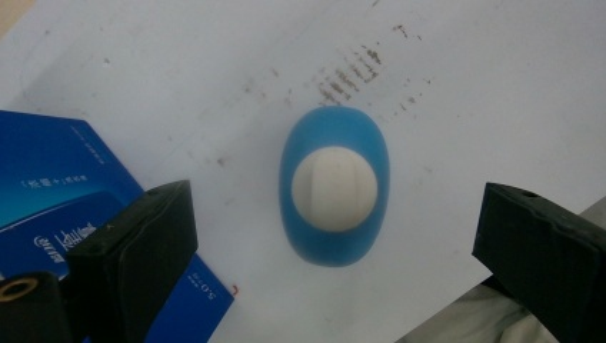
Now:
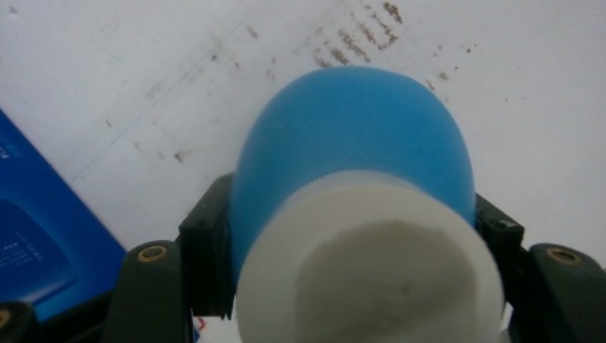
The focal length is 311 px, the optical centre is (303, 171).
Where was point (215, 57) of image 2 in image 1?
[247, 90]
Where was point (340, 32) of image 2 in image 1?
[337, 71]
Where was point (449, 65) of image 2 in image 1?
[415, 92]
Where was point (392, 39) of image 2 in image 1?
[374, 75]
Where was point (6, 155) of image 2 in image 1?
[102, 161]
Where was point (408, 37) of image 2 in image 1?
[385, 74]
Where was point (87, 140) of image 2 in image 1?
[154, 151]
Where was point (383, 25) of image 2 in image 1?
[367, 65]
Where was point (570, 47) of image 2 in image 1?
[501, 79]
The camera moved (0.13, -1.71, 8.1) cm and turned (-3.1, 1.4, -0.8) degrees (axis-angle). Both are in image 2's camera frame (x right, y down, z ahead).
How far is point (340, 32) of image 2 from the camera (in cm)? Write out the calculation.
Same point in image 1: (337, 71)
Lens distortion: small
Without the rotation = (337, 71) rotated by (3.1, -1.4, 0.8) degrees = (331, 53)
Shift in y = 53 - 32 = 21 px
Pixels from centre = 53 - 171 = -118 px
Depth = (focal length · move down - pixels from centre · move ahead) / shift = (311 · (-1.71) - (-118) · 8.1) / 21 = (-531.81 - (-955.8)) / 21 = 423.99 / 21 = 20.2 cm
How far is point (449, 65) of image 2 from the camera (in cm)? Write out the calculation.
Same point in image 1: (415, 92)
Lens distortion: small
Without the rotation = (415, 92) rotated by (3.1, -1.4, 0.8) degrees = (409, 76)
Shift in x = 409 - 449 = -40 px
Pixels from centre = 409 - 303 = 106 px
Depth = (focal length · move right - pixels from centre · move ahead) / shift = (311 · 0.13 - 106 · 8.1) / (-40) = (40.43 - 858.6) / (-40) = -818.17 / (-40) = 20.5 cm
